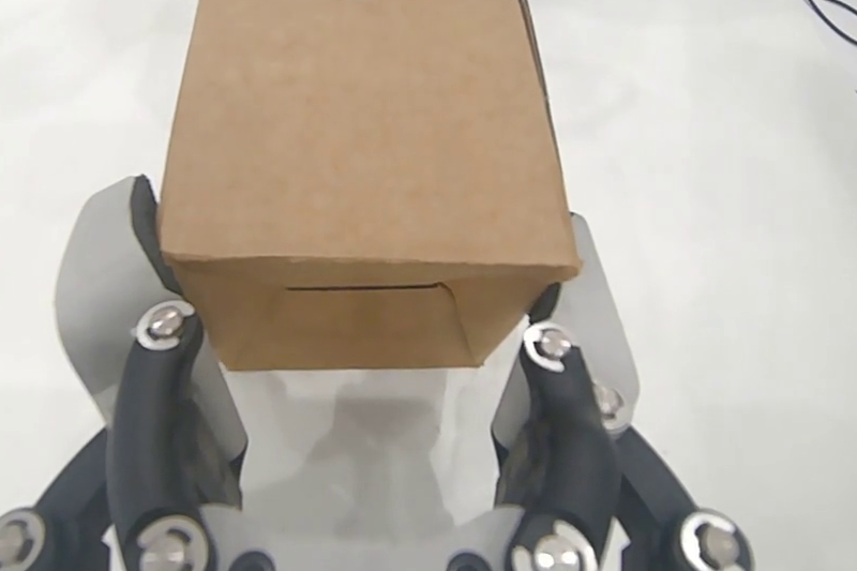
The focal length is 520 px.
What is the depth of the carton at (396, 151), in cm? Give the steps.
True span ≈ 7.8 cm
Edge pixels: (168, 154), (559, 150)
Span in pixels = √((559 - 168)² + (154 - 150)²) = 391 px
Depth = focal length · true span / span in pixels = 520 · 7.8 / 391 = 10.4 cm
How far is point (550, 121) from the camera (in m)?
0.11
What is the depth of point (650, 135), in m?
0.22
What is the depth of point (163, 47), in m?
0.23
